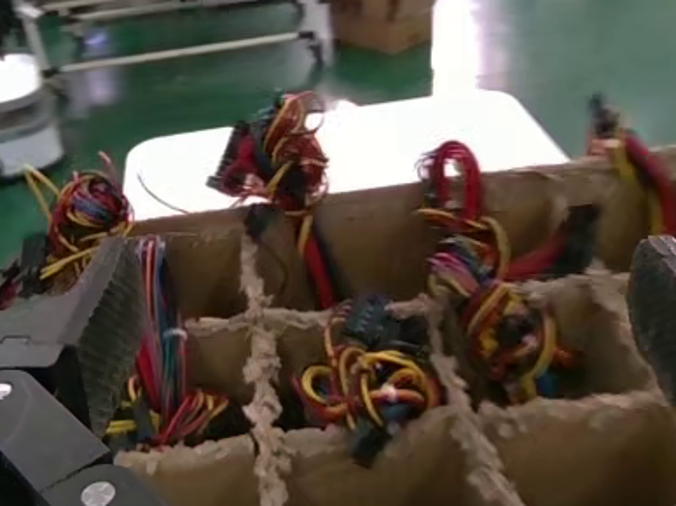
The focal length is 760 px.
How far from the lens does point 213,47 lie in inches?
123.99

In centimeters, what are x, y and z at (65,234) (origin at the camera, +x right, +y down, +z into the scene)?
(-14.1, -1.0, 39.3)

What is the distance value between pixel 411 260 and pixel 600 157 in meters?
0.131

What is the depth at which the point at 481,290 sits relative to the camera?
1.196 ft

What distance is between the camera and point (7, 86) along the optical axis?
2.363 metres

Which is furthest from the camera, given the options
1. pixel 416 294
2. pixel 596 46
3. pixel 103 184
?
pixel 596 46

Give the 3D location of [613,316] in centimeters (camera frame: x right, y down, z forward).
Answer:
(13.8, 3.2, 38.3)

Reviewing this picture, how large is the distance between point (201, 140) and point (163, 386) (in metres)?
0.784

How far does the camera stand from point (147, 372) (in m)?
0.370

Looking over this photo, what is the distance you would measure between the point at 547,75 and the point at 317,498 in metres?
2.739

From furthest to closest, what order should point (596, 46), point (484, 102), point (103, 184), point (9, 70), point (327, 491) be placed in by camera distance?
point (596, 46), point (9, 70), point (484, 102), point (103, 184), point (327, 491)

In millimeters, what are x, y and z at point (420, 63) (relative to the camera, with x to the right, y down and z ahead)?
(326, -756, 3009)

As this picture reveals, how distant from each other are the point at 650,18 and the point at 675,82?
2.064 ft

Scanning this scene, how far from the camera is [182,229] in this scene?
17.87 inches

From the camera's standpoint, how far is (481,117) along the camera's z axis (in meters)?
1.076

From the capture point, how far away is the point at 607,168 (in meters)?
0.462

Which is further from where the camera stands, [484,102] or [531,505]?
[484,102]

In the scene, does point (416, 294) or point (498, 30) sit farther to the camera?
point (498, 30)

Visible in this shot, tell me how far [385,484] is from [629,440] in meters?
0.108

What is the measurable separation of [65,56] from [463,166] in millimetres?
3307

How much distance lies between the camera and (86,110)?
2.918m

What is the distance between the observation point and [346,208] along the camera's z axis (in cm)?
45.5

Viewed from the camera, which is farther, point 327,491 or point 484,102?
point 484,102
